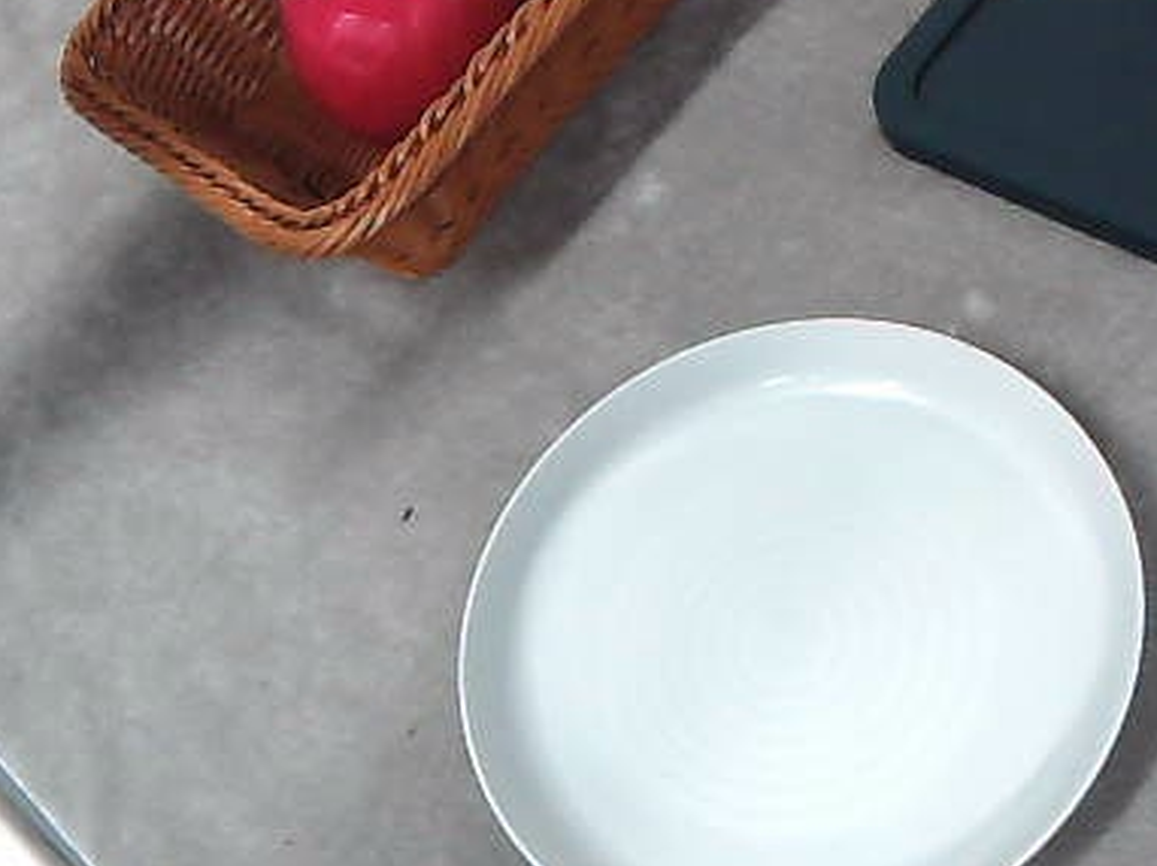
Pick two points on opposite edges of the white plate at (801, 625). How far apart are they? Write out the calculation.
Physical size: about 18.4 cm
Edges: (461, 641), (1140, 641)
Apparent size = 1140 - 461 = 679 px
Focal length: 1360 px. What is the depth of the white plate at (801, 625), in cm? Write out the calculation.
Depth = focal length * physical size / apparent size = 1360 * 18.4 / 679 = 36.9 cm
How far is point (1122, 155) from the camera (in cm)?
39.4
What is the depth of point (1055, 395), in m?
0.378
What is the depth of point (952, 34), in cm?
43.3
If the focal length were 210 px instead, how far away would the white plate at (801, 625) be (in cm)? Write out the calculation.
Depth = focal length * physical size / apparent size = 210 * 18.4 / 679 = 5.7 cm
